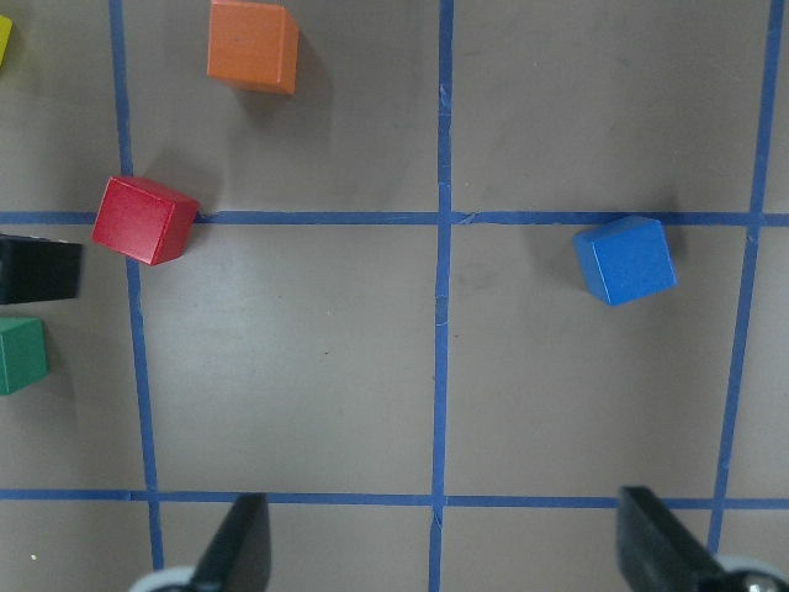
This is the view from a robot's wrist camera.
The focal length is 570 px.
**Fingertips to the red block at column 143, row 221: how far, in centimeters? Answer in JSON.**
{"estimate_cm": 32.4}

